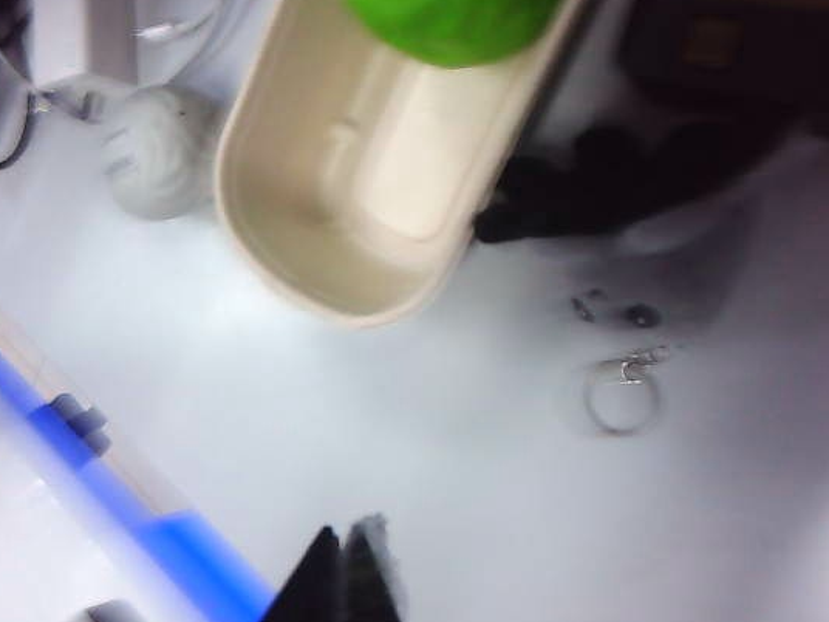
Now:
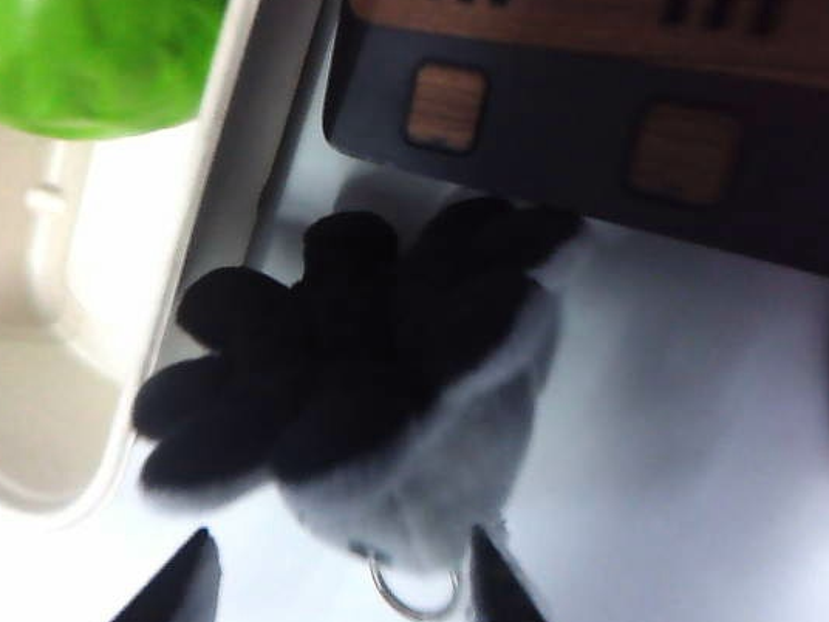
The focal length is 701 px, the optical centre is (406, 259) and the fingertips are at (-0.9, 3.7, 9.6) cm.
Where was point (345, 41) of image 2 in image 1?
[643, 5]
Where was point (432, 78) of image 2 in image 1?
[702, 26]
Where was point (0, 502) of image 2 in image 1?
[330, 308]
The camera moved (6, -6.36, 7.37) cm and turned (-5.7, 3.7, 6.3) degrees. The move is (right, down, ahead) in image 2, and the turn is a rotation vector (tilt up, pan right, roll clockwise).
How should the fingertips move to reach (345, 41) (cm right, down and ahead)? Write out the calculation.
In image 1: (643, 5)
Lens distortion: small
With the camera's turn undone = (643, 5) rotated by (5.7, -3.7, -6.3) degrees = (569, -94)
Disparity in x = 569 - 345 = 224 px
Pixels from centre = 569 - 406 = 163 px
Depth = (focal length * move right - pixels from centre * move ahead) / disparity = (701 * 6 - 163 * 7.37) / 224 = (4206 - 1201.31) / 224 = 3004.69 / 224 = 13.4 cm
Right of the camera = (x - centre x) * depth / focal length = (345 - 406) * 13.4 / 701 = -1.2 cm
Down from the camera = (y - centre y) * depth / focal length = (41 - 259) * 13.4 / 701 = -4.2 cm
Offset = (right, down, depth) - fingertips = (-1.2, -4.2, 13.4) - (-0.9, 3.7, 9.6) = (-0.3, -7.9, 3.8) cm
Between the fingers? no
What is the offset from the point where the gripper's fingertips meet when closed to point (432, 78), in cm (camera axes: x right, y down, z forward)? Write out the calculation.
In image 1: (702, 26)
Lens distortion: small
With the camera's turn undone = (702, 26) rotated by (5.7, -3.7, -6.3) degrees = (630, -77)
Disparity in x = 630 - 432 = 198 px
Pixels from centre = 630 - 406 = 224 px
Depth = (focal length * move right - pixels from centre * move ahead) / disparity = (701 * 6 - 224 * 7.37) / 198 = (4206 - 1650.88) / 198 = 2555.12 / 198 = 12.9 cm
Right of the camera = (x - centre x) * depth / focal length = (432 - 406) * 12.9 / 701 = 0.5 cm
Down from the camera = (y - centre y) * depth / focal length = (78 - 259) * 12.9 / 701 = -3.3 cm
Offset = (right, down, depth) - fingertips = (0.5, -3.3, 12.9) - (-0.9, 3.7, 9.6) = (1.4, -7.0, 3.3) cm
Between the fingers? no
